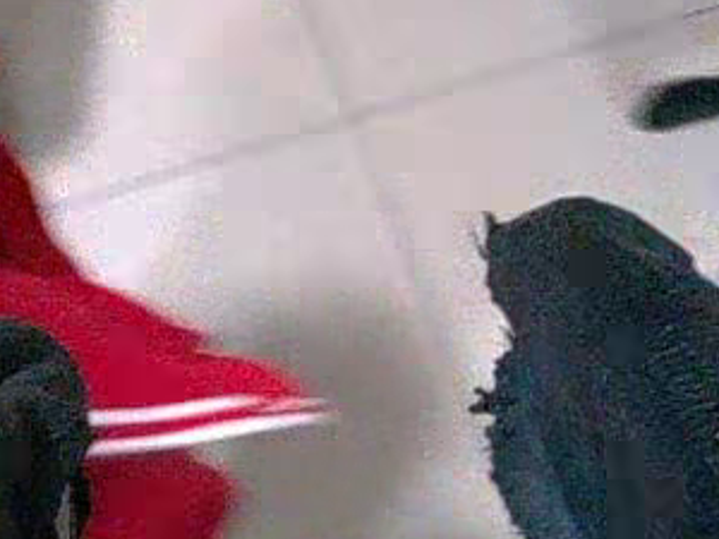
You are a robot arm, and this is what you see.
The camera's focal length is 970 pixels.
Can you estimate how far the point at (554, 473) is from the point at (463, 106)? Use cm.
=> 101.6cm
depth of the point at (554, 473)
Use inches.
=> 3.4in
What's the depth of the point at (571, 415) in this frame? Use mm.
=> 82mm
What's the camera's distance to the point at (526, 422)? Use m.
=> 0.089m
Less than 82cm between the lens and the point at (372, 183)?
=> No
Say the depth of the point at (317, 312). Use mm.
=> 965mm
